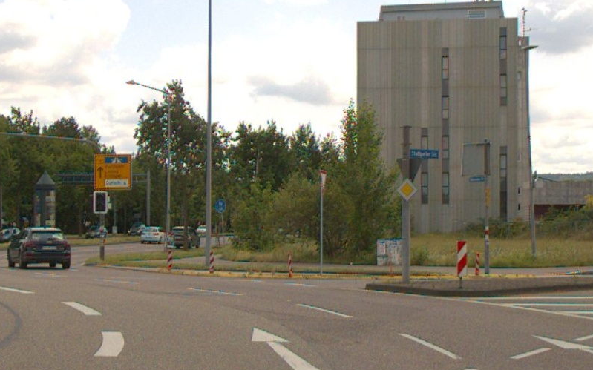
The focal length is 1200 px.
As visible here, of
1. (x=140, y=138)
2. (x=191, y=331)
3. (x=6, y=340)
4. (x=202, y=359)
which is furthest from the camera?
(x=140, y=138)

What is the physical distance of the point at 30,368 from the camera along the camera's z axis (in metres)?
11.1

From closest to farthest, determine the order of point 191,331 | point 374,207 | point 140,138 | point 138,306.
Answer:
point 191,331
point 138,306
point 374,207
point 140,138

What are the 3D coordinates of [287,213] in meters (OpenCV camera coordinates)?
(-0.38, 1.20, 51.44)

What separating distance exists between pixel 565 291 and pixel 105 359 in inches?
662

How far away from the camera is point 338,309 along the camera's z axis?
66.6ft

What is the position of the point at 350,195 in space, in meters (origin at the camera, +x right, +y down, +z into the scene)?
(2.25, 0.41, 50.01)

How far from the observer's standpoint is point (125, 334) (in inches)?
580

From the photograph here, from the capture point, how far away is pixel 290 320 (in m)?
17.5

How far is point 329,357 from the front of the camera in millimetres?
12666

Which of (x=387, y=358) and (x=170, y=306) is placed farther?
(x=170, y=306)

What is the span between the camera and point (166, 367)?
1146 cm

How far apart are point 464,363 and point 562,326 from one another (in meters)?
5.67

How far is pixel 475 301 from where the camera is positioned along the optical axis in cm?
2323

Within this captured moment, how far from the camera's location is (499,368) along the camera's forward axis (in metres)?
12.2

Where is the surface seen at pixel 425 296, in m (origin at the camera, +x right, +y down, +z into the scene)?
(2.64, 2.17, 24.61)

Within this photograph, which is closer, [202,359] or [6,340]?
[202,359]

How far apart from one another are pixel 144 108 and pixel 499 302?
5519cm

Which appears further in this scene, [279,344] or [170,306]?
[170,306]

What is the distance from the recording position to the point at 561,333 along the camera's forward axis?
649 inches

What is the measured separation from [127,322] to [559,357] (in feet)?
20.1

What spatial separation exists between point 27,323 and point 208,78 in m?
28.2

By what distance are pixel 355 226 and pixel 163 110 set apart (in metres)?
31.5
